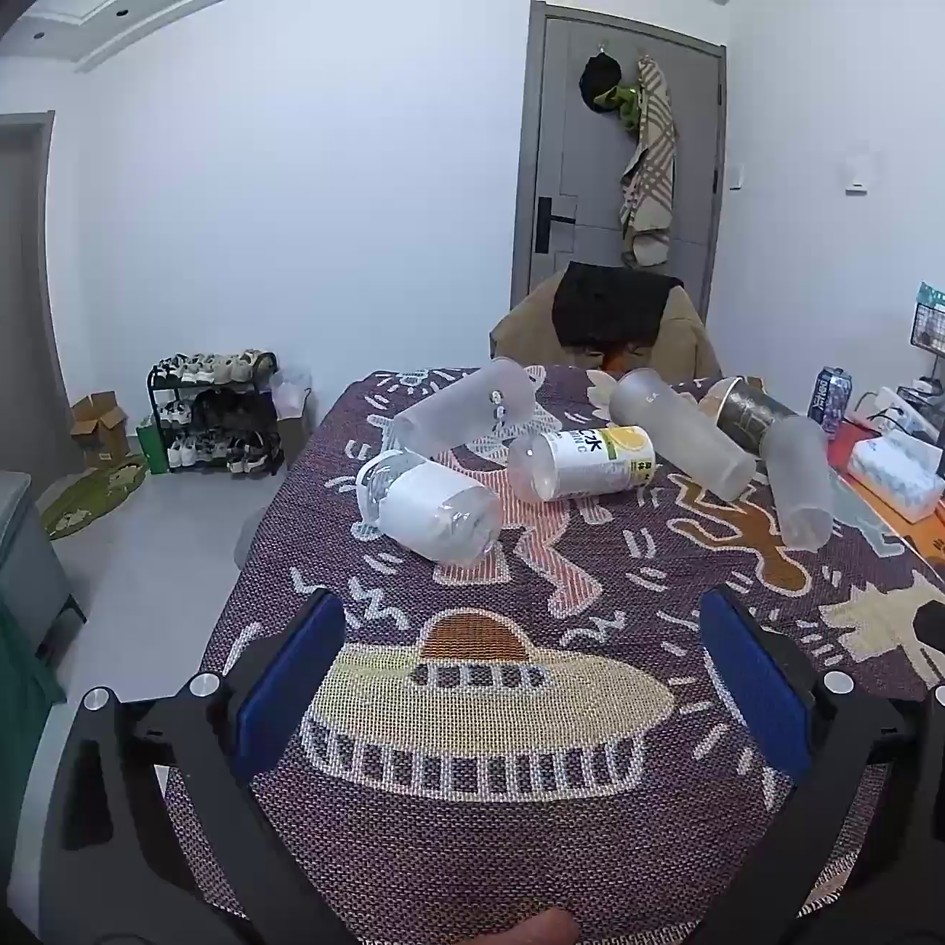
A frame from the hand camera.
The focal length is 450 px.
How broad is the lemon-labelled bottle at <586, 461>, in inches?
2.4 in

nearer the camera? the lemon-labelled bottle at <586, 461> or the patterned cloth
the patterned cloth

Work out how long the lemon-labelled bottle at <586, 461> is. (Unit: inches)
5.5 in

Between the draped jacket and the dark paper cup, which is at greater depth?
the draped jacket

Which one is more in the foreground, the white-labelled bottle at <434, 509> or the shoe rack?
the white-labelled bottle

